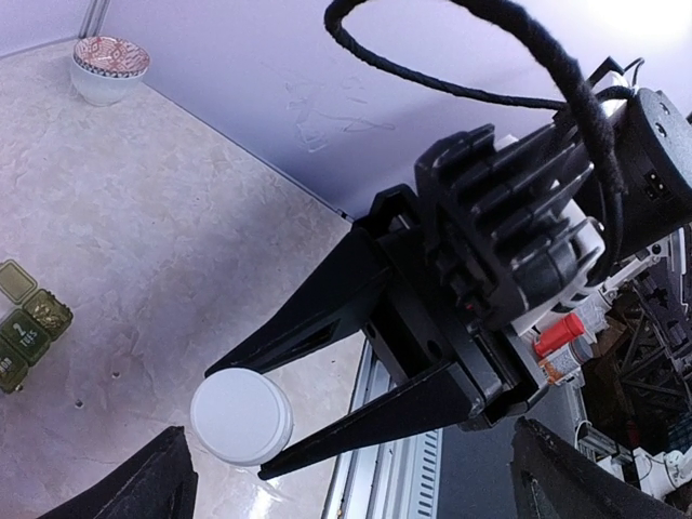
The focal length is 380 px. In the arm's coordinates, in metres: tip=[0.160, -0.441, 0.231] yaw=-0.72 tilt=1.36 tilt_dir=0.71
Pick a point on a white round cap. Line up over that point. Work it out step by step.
White round cap: pixel (241, 415)
Spot straight below the gripper: (351, 449)
Offset right in the image: about -0.027 m
Offset up in the image: about 0.008 m
Image right, in the arm's axes = (cos(yaw), sin(yaw)) = (cos(-0.72), sin(-0.72)) = (0.752, -0.659)
Image up, in the arm's axes = (-sin(yaw), cos(yaw)) = (0.659, 0.752)
Move = offset right * image right + offset up * image up = -0.027 * (0.752, -0.659) + 0.008 * (0.659, 0.752) = (-0.015, 0.024) m
Target = tip + move = (0.160, -0.441) + (-0.015, 0.024) = (0.145, -0.417) m
Distance to move = sqrt((-0.015)^2 + 0.024^2) = 0.028 m
Lined up before the move (within 0.02 m)? 0.028 >= 0.02, so no
